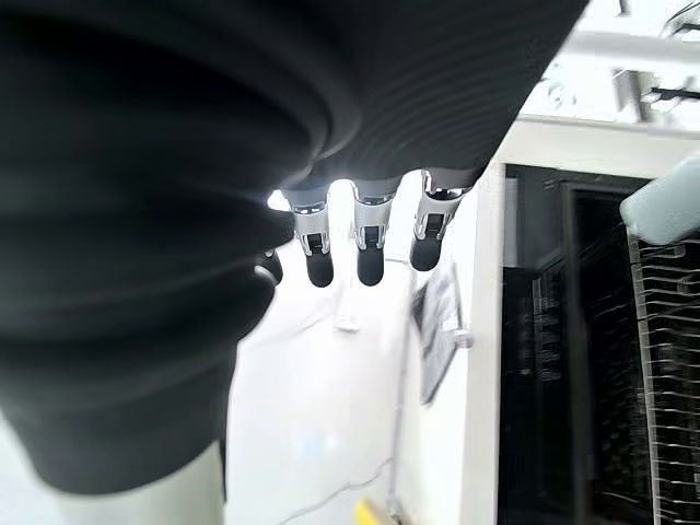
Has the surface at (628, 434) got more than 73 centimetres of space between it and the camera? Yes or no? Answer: no
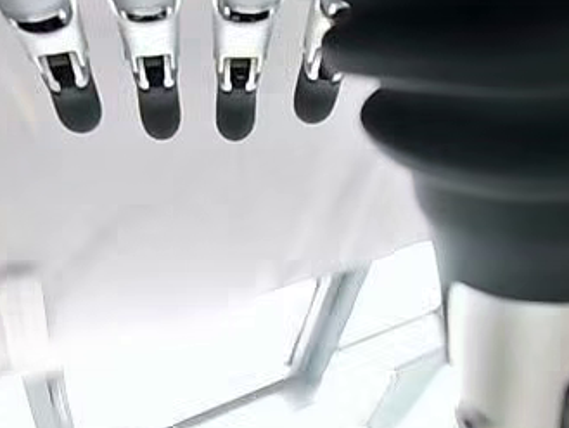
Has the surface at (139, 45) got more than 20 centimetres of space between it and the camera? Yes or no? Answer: no
